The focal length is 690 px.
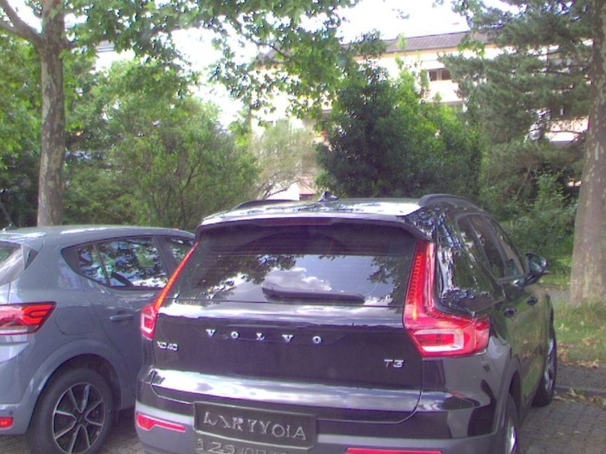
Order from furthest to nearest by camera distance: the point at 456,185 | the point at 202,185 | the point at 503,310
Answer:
the point at 202,185, the point at 456,185, the point at 503,310

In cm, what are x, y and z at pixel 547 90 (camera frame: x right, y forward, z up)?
(765, 2203, 412)

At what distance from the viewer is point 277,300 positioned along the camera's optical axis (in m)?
2.87

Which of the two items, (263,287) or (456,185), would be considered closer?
(263,287)

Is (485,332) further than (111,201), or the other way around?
(111,201)

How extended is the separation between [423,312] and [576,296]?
6.62m

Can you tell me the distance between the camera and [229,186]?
77.2ft

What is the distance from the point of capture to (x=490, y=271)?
368 centimetres

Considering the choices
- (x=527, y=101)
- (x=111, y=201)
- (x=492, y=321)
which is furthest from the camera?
(x=111, y=201)

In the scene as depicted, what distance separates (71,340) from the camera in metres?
4.23

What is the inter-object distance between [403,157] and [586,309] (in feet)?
26.0

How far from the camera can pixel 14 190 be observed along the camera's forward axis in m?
31.9

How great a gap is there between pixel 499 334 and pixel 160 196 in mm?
19090

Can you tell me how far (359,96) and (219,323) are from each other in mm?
12556

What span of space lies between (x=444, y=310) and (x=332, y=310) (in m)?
0.47

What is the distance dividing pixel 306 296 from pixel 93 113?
1379 inches

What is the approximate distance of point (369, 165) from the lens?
54.5 feet

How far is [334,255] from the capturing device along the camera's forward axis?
10.1 feet

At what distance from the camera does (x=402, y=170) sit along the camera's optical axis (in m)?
15.4

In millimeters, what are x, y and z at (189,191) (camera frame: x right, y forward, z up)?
(-3357, 20172, 999)

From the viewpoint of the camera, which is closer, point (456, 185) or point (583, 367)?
point (583, 367)

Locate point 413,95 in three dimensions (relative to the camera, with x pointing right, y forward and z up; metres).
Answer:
(2.65, 16.78, 3.05)

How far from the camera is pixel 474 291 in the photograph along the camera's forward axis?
316 cm
